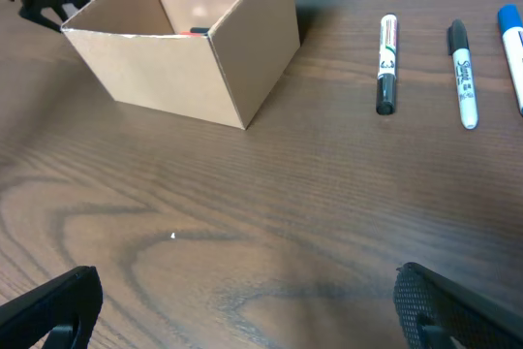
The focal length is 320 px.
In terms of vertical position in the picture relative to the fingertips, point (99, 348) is further down.
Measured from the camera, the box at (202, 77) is 10.2 inches away.
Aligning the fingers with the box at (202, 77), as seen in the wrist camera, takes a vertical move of 1.4 inches up.
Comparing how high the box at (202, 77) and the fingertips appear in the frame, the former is higher.
